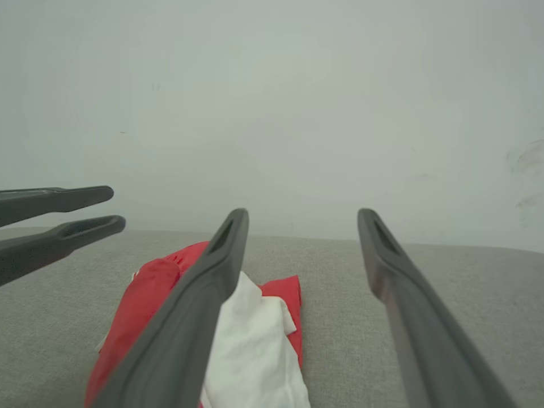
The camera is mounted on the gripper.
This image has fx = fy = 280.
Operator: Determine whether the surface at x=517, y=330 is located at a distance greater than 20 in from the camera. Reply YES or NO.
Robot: NO
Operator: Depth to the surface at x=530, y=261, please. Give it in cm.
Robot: Maybe 36.2 cm.
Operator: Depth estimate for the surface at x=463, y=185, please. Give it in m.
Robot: The depth is 0.514 m.
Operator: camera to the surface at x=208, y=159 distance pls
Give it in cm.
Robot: 62.6 cm or so.
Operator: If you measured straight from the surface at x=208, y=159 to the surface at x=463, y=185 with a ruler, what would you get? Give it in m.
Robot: approx 0.536 m
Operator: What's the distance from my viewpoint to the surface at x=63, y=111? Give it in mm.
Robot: 673 mm from the camera.
